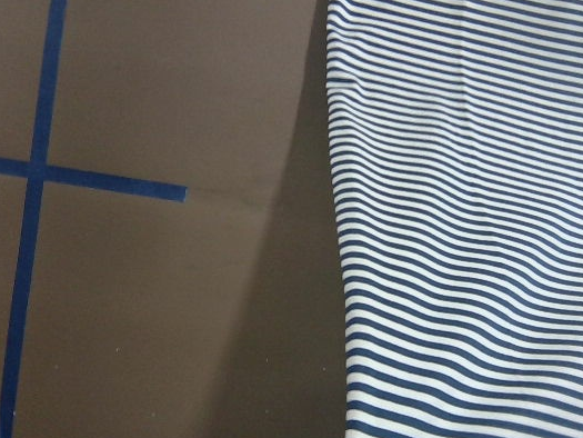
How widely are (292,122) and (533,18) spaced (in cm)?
17.5

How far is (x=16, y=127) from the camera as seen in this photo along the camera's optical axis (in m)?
0.340

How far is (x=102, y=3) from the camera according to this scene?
35.0 cm

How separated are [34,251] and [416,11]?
0.290 m

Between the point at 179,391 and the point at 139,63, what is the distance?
0.214m

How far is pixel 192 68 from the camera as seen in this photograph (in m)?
0.347

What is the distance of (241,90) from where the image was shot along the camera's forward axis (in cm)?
34.3

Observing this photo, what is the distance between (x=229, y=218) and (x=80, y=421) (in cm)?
15.6

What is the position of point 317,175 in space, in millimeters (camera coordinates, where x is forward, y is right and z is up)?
(329, 16, 28)

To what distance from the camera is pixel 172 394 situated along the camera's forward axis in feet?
1.052

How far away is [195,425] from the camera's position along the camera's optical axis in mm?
317

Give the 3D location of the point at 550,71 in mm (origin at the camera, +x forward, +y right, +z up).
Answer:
(332, 169, 96)

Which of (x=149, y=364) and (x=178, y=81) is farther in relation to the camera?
(x=178, y=81)

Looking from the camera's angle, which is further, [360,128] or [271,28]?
[271,28]

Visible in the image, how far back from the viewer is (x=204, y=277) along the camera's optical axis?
0.327 metres

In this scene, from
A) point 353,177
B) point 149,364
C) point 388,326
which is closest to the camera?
point 388,326

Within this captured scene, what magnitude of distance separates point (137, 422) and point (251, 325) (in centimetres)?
9.2

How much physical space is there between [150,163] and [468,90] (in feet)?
0.681

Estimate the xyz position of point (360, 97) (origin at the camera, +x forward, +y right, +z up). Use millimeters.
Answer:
(308, 41, 73)

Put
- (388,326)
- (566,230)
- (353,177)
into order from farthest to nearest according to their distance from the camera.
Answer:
(566,230) → (353,177) → (388,326)

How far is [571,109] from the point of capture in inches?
12.88

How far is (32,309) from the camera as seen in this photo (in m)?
0.331
